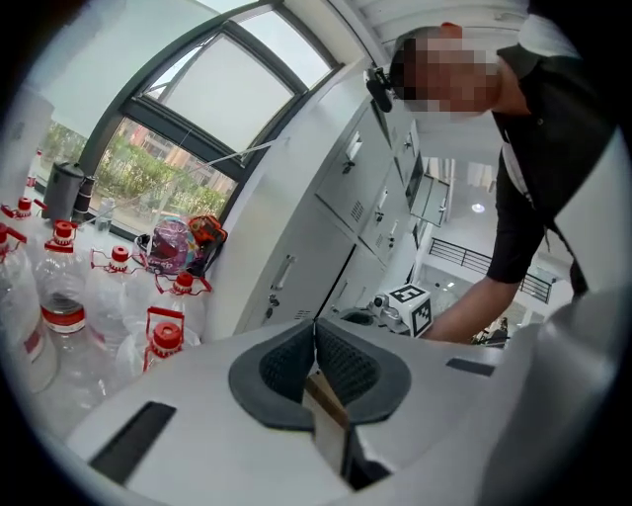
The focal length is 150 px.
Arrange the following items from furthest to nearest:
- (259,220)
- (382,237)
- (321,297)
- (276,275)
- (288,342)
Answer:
(382,237), (321,297), (259,220), (276,275), (288,342)

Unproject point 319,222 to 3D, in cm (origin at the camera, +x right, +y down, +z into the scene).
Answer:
(1.5, -8.0, 43.2)

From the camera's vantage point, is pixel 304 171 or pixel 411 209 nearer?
pixel 304 171

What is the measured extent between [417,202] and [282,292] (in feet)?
3.880

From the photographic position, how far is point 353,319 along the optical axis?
24.1cm

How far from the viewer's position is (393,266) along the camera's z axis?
1051 millimetres

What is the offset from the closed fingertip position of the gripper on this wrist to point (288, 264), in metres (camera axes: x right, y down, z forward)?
(-0.079, -0.013, 0.295)

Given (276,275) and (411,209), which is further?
(411,209)

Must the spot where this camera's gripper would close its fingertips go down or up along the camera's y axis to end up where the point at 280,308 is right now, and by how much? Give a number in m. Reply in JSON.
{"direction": "down", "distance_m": 0.133}

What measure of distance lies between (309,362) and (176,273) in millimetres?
801

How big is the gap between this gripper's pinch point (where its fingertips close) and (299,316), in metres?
0.455

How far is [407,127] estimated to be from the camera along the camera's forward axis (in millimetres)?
606

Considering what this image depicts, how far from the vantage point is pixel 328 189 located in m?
0.410

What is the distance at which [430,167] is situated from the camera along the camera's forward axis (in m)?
3.479

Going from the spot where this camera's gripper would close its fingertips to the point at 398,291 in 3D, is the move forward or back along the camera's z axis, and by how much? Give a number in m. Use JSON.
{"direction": "forward", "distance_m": 0.141}

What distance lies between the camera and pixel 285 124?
85.0 cm

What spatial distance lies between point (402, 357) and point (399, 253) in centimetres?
116.6

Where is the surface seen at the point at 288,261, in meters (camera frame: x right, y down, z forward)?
(-0.070, 0.032, 0.404)

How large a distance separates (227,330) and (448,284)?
24.077 feet

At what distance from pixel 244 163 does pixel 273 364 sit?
105.7 centimetres

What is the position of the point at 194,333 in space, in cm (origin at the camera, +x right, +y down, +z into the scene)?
(-34.0, 23.7, 31.8)

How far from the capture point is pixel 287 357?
0.078m

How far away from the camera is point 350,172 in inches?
17.46

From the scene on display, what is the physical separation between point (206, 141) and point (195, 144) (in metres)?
0.071

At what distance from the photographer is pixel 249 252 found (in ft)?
1.453

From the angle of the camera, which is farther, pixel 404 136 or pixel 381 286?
pixel 381 286

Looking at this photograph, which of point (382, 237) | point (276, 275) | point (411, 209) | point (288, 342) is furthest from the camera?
point (411, 209)
